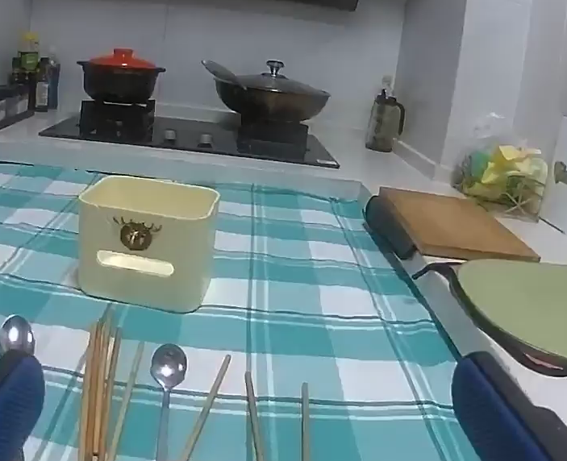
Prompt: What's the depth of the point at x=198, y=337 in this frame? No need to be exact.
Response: I'd say 54 cm.

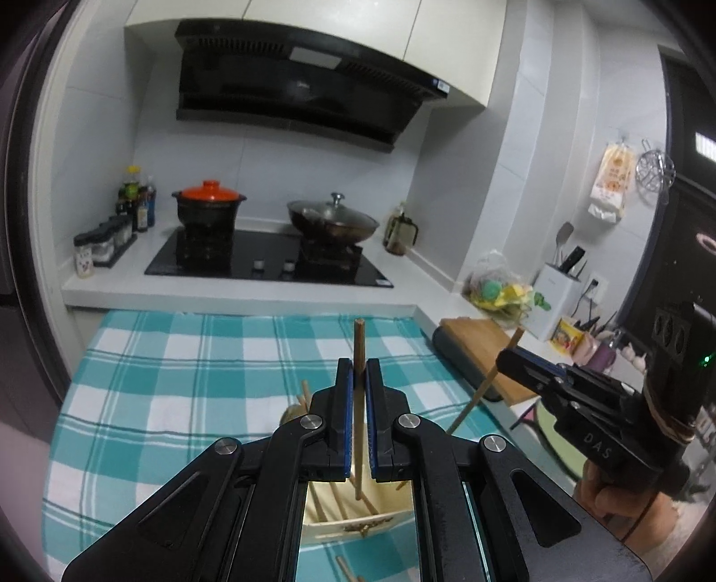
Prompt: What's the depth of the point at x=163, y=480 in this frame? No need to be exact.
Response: I'd say 25 cm.

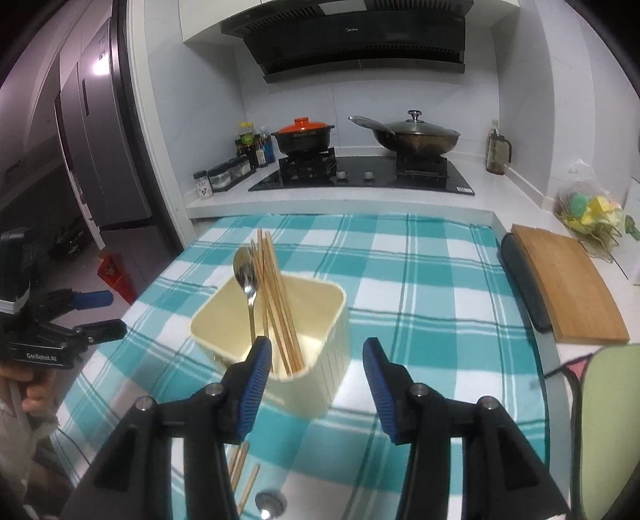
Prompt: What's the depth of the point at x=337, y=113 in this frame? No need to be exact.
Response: I'd say 96 cm.

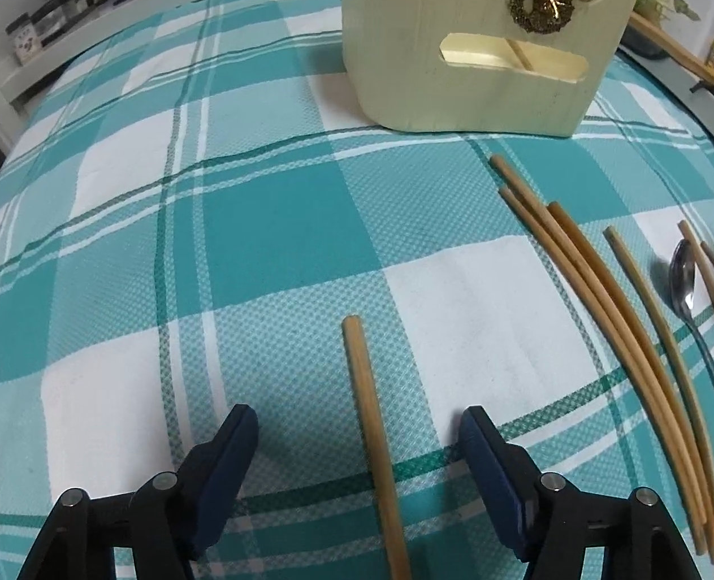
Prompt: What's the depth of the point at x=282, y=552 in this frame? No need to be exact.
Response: I'd say 9 cm.

